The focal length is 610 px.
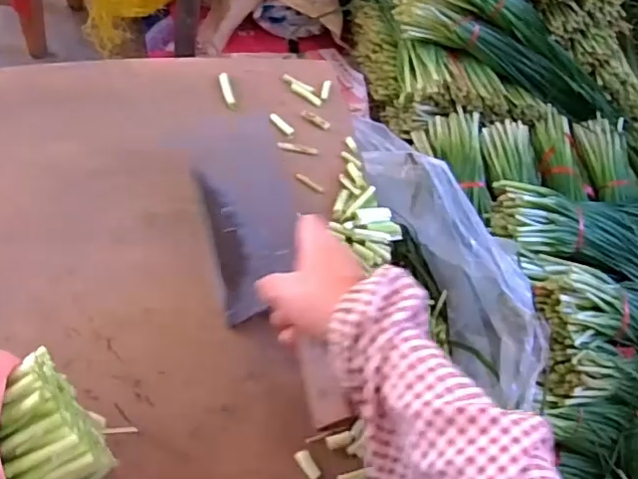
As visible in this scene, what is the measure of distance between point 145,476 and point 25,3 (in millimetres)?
981

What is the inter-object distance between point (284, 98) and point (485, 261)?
0.317m

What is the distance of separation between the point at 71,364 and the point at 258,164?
0.850 ft

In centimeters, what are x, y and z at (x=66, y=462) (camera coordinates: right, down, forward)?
(-13.8, 12.5, 30.3)

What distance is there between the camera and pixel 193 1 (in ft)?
3.502

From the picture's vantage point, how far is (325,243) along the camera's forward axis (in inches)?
17.98

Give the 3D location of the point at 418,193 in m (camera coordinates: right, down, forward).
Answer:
(0.136, -0.062, 0.816)

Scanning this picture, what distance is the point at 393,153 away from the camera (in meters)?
0.833

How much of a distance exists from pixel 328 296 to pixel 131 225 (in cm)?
20.3

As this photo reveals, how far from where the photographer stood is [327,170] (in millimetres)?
603

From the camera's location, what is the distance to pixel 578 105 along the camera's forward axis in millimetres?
1094

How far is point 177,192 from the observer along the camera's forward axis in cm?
55.3

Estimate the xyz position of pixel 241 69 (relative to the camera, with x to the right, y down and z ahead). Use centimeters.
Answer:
(-7.9, -18.9, 65.5)

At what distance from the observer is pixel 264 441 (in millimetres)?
451

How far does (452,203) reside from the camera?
77.8cm

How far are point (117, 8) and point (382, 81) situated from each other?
1.848ft

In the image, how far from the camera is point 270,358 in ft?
1.610
